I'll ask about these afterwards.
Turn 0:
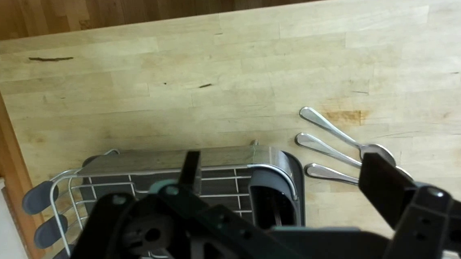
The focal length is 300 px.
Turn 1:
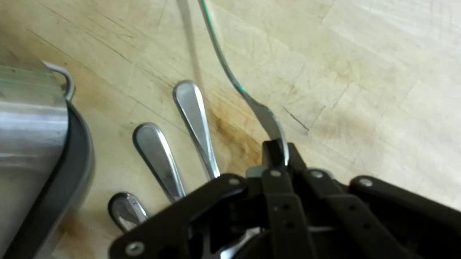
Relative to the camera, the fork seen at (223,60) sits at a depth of 21.8 centimetres.
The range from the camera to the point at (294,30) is 21.2 centimetres.
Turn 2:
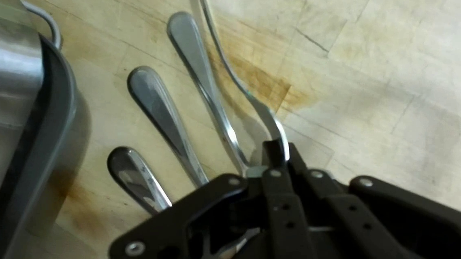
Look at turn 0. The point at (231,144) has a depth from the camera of 49.9 centimetres.
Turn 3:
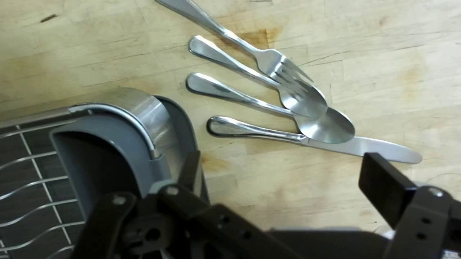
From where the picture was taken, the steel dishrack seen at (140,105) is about 25.1 centimetres away.
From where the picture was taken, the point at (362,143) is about 34.7 centimetres away.
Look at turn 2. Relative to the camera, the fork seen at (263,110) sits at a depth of 17.5 centimetres.
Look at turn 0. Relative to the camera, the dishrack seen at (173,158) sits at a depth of 43.0 centimetres.
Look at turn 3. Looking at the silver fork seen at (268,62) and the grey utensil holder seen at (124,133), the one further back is the silver fork.
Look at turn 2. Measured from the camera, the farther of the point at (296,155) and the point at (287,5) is the point at (287,5).
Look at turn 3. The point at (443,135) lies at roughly 34.2 centimetres from the camera.
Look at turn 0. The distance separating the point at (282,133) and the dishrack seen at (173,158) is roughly 17.8 centimetres.
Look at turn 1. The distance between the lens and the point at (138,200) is 22.2 centimetres.
